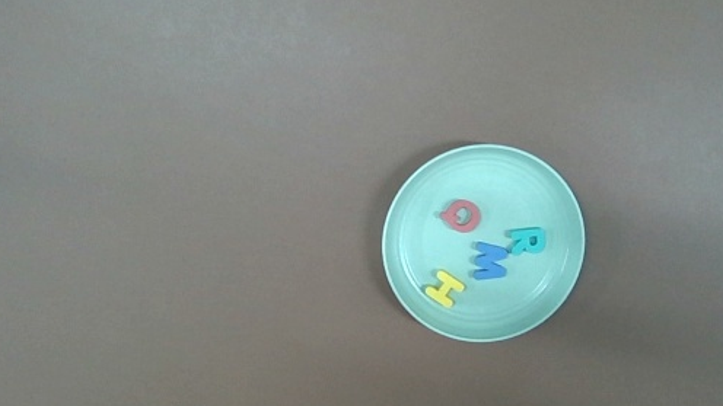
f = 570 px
Width-wise, the mint green plate comes in at 199 mm.
From the lens, the mint green plate is about 568 mm away.
